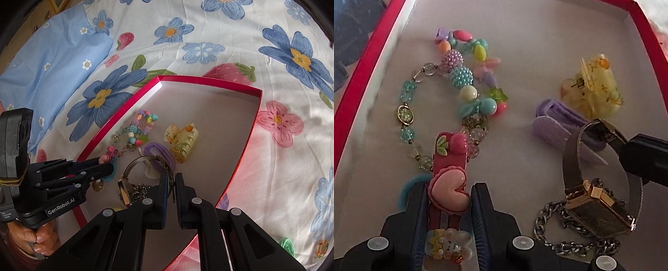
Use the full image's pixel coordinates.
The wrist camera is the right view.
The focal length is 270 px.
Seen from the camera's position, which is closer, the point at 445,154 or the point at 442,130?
the point at 445,154

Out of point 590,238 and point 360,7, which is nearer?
point 590,238

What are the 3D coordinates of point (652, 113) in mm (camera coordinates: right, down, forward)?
(123, -16, 194)

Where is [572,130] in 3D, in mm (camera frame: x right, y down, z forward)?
(43, -3, 157)

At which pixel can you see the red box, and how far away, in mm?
(339, 126), 111 mm

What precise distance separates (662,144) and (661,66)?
0.307ft

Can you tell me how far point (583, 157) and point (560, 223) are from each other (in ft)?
0.134

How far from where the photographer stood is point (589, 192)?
11.7cm

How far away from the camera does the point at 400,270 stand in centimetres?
6.9

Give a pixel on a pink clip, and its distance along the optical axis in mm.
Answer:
(449, 174), 117 mm

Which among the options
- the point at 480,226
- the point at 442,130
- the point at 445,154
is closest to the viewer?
the point at 480,226

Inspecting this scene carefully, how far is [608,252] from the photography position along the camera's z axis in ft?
0.446

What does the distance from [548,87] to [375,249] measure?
0.479 ft

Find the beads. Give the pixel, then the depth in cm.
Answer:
[467, 81], 15.0 cm

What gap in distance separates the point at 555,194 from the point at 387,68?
125 millimetres

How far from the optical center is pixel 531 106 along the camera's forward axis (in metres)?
0.169

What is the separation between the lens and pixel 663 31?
266 mm

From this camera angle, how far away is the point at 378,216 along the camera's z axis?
117 mm

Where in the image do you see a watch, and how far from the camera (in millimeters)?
[599,209], 120 millimeters

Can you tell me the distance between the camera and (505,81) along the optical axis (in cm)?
17.4

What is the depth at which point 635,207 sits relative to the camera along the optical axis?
14.1cm
